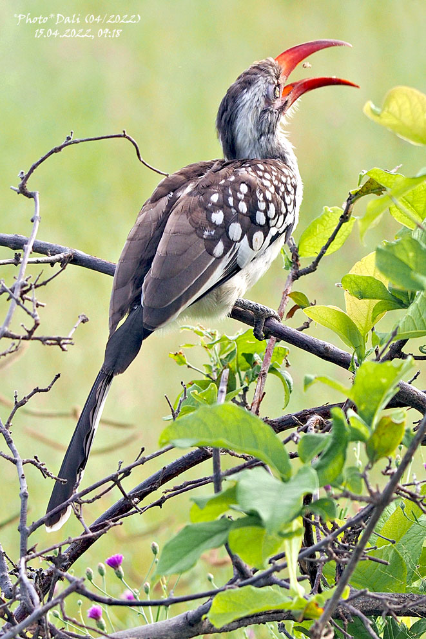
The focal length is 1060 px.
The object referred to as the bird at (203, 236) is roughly thirty-nine centimetres long.
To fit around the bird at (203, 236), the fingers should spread twelve centimetres.
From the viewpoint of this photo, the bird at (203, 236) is seventy-two centimetres away.
